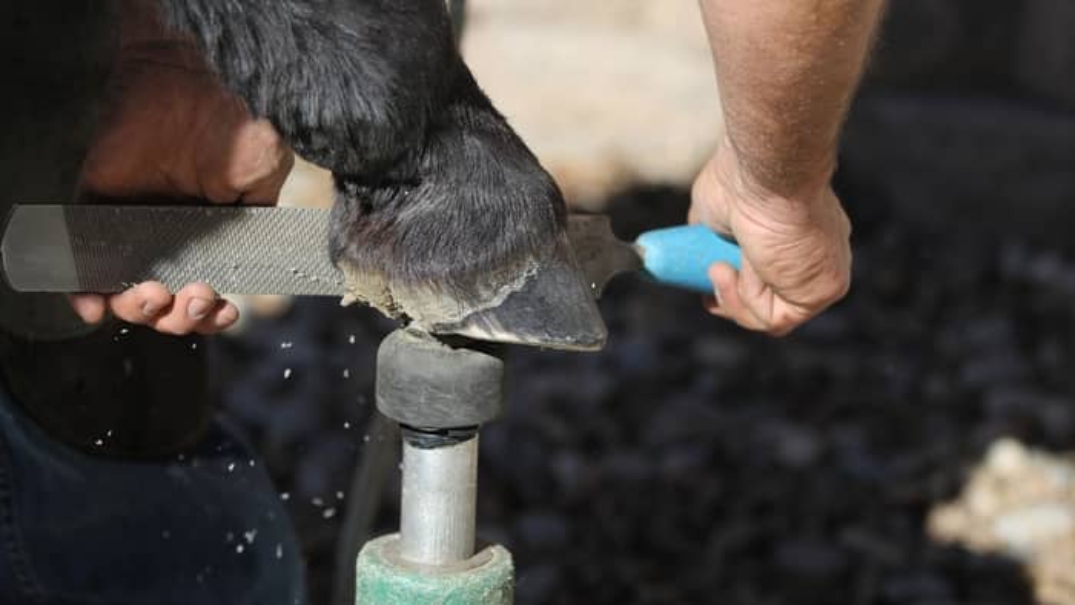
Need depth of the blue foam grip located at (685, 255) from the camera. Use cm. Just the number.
161.3
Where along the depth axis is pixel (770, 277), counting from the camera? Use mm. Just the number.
1615
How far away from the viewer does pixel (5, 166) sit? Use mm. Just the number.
1514
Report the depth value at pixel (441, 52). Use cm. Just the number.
140.9
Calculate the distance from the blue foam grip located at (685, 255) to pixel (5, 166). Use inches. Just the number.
17.4
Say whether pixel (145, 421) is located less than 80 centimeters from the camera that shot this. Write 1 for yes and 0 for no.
0
